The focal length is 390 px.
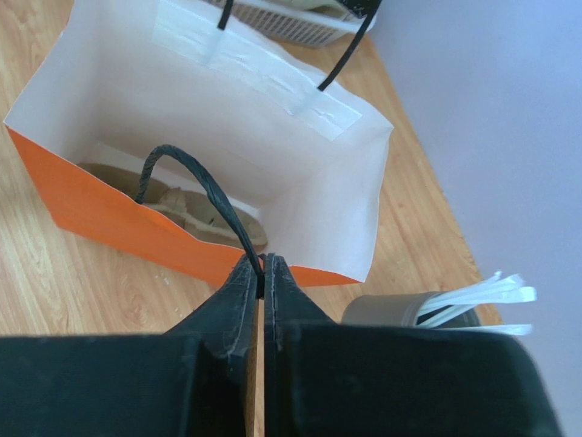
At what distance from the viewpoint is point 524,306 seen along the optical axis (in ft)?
2.135

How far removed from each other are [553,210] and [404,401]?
2.085ft

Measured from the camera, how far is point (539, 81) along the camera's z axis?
520mm

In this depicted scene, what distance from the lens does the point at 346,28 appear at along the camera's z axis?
1.849ft

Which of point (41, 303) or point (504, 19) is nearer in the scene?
point (41, 303)

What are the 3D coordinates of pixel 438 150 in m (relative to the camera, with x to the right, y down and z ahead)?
(0.248, -0.116, 0.684)

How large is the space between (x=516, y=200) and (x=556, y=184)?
0.060m

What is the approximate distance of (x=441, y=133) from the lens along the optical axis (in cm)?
66.8

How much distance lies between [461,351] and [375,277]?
600 mm

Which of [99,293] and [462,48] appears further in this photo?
[462,48]

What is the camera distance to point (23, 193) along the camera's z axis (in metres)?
0.451

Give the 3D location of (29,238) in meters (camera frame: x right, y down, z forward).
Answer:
(-0.314, 0.024, 0.443)

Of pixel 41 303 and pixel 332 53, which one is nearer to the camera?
pixel 41 303

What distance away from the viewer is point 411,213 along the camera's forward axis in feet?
2.200

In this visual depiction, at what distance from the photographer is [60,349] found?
32 millimetres

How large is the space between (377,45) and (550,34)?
11.22 inches

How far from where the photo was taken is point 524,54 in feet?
1.719

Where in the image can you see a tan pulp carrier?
[187,205]
